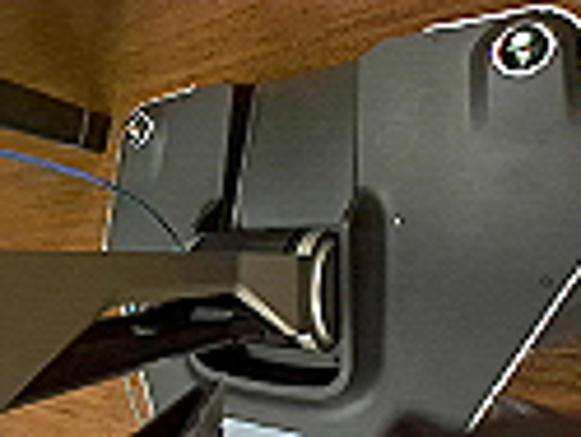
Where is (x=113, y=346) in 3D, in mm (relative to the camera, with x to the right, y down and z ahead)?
(-110, 80, 262)

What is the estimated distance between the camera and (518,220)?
1.337 feet

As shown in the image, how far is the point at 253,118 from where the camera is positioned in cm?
63.0

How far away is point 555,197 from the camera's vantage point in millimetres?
394

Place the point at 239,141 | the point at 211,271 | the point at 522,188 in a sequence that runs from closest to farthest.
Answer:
1. the point at 211,271
2. the point at 522,188
3. the point at 239,141

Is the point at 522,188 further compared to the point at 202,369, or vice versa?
the point at 202,369

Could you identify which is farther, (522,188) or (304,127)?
(304,127)

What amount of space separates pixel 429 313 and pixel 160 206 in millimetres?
407

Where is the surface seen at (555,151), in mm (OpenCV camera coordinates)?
(253, -65, 400)

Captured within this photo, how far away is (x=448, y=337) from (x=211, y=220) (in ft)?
1.07

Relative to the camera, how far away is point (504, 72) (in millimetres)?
428

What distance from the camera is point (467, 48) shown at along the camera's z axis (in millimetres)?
453

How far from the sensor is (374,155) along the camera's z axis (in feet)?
1.57

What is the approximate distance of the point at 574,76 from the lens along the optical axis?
0.40m

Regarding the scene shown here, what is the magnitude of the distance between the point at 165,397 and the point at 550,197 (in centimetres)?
52.9

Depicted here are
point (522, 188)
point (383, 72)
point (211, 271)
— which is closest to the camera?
point (211, 271)

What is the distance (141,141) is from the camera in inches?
26.22

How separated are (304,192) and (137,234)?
0.919 feet

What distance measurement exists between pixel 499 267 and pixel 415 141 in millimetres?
157

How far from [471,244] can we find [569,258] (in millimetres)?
83

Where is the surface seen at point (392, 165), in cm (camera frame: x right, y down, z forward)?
(11.4, -6.0, 46.9)

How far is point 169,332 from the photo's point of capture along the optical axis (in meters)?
0.31

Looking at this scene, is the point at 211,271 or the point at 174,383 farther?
the point at 174,383
